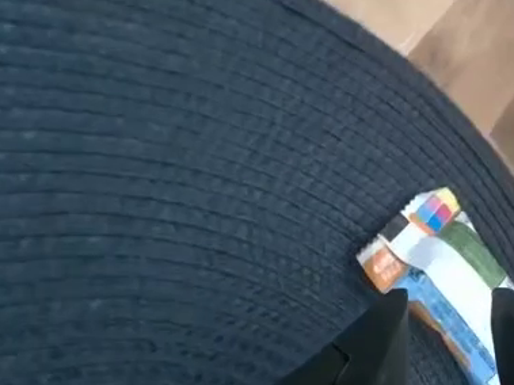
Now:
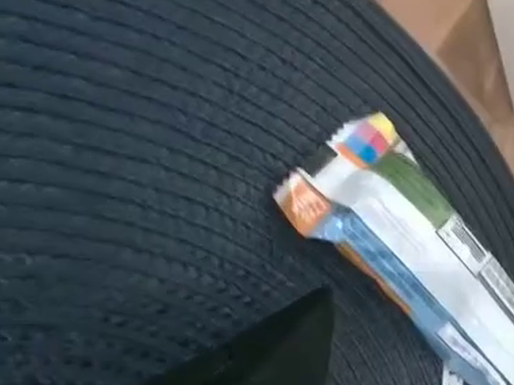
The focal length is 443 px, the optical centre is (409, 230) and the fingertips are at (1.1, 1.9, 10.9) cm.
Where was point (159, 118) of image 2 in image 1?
[268, 189]
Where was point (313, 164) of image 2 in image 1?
[391, 231]
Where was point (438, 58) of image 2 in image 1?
[491, 138]
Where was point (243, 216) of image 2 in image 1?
[329, 273]
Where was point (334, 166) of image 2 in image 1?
[407, 232]
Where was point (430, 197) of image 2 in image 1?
[487, 262]
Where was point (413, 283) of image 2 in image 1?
[472, 338]
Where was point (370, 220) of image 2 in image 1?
[438, 281]
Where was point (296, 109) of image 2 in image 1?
[376, 182]
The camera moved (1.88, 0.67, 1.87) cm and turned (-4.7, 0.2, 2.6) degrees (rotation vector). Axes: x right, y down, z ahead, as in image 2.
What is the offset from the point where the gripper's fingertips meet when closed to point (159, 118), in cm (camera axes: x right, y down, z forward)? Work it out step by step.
Same point in image 1: (268, 189)
Lens distortion: small
With the camera's turn undone = (268, 189) rotated by (4.7, -0.2, -2.6) degrees = (262, 159)
Parallax in x = 262 - 159 = 103 px
Pixels from centre = 262 - 409 = -147 px
Depth = (focal length · move right - pixels from centre · move ahead) / parallax = (443 · 1.88 - (-147) · 1.87) / 103 = (832.84 - (-274.89)) / 103 = 1107.73 / 103 = 10.8 cm
Right of the camera = (x - centre x) · depth / focal length = (159 - 409) · 10.8 / 443 = -6.1 cm
Down from the camera = (y - centre y) · depth / focal length = (118 - 230) · 10.8 / 443 = -2.7 cm
From the fingertips = (right, down, depth) - fingertips = (-6.1, -2.7, 10.8) - (1.1, 1.9, 10.9) = (-7.2, -4.6, -0.1) cm
Is that point where the fingertips would close? no
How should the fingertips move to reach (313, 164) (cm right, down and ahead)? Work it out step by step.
Same point in image 1: (391, 231)
Lens distortion: small
With the camera's turn undone = (391, 231) rotated by (4.7, -0.2, -2.6) degrees = (389, 195)
Parallax in x = 389 - 313 = 76 px
Pixels from centre = 389 - 409 = -20 px
Depth = (focal length · move right - pixels from centre · move ahead) / parallax = (443 · 1.88 - (-20) · 1.87) / 76 = (832.84 - (-37.4)) / 76 = 870.24 / 76 = 11.5 cm
Right of the camera = (x - centre x) · depth / focal length = (313 - 409) · 11.5 / 443 = -2.5 cm
Down from the camera = (y - centre y) · depth / focal length = (164 - 230) · 11.5 / 443 = -1.7 cm
From the fingertips = (right, down, depth) - fingertips = (-2.5, -1.7, 11.5) - (1.1, 1.9, 10.9) = (-3.6, -3.6, 0.6) cm
Is that point where the fingertips would close? no
